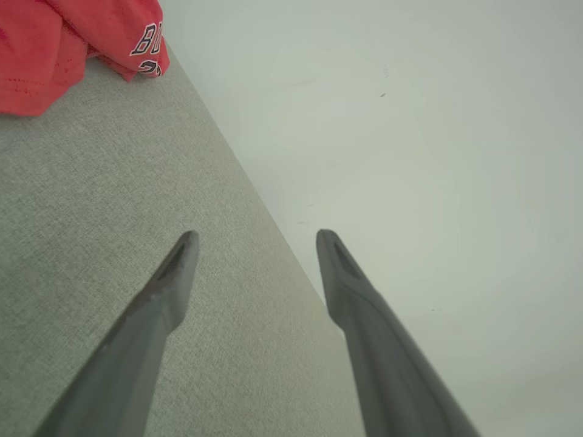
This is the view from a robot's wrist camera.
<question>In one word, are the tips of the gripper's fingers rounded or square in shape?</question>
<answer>Rounded</answer>
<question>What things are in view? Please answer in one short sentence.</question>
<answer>A red cloth item with lettering, a grey textured surface, a pale wall-like surface and two dark gripper fingers are in view.</answer>
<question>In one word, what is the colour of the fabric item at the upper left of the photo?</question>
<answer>Red</answer>
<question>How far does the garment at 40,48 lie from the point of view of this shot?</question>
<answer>Approx. 136 millimeters.</answer>
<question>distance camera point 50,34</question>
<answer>Approx. 140 millimeters.</answer>
